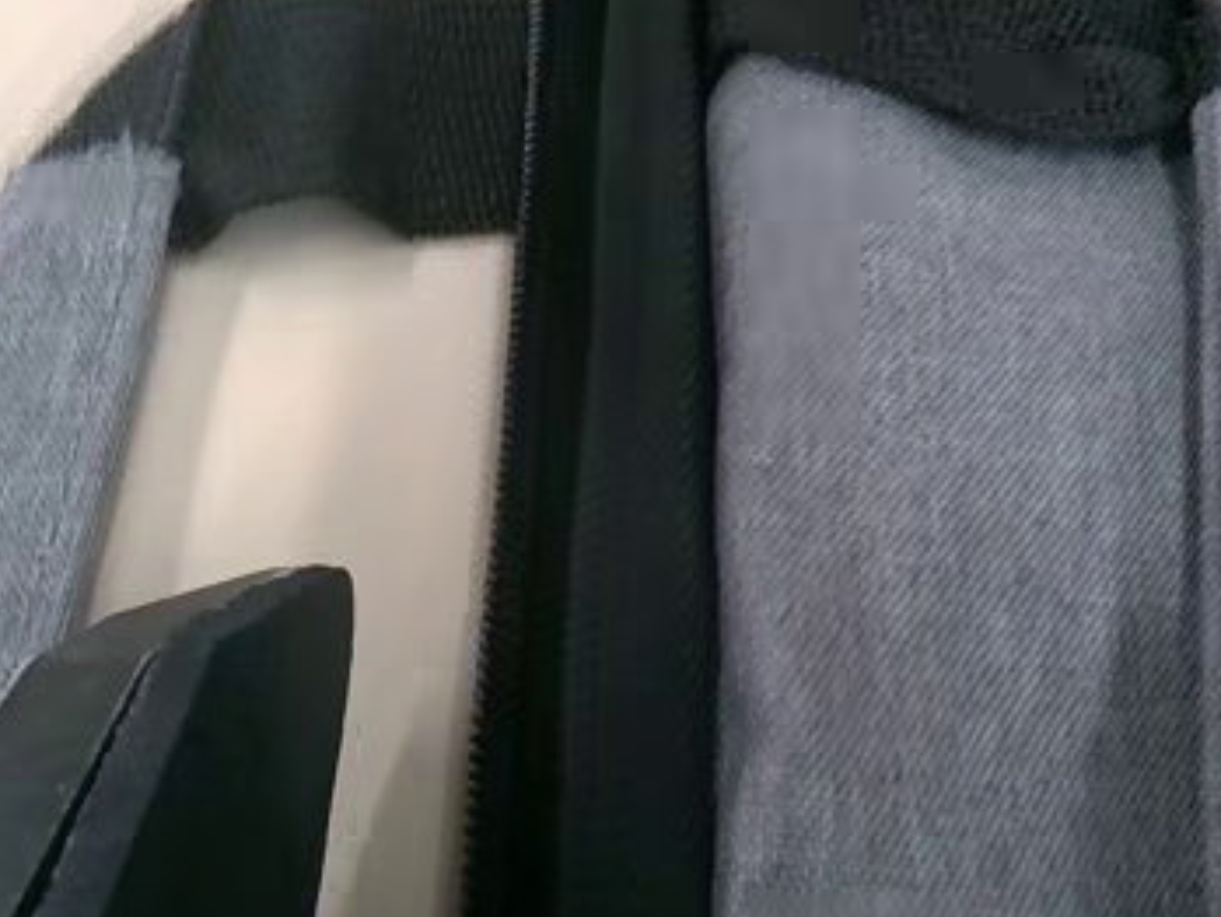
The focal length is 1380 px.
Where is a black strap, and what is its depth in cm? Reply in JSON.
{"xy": [362, 89], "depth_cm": 13.7}
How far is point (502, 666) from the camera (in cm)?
11.3
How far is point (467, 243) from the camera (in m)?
0.136
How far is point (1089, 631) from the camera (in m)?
0.110
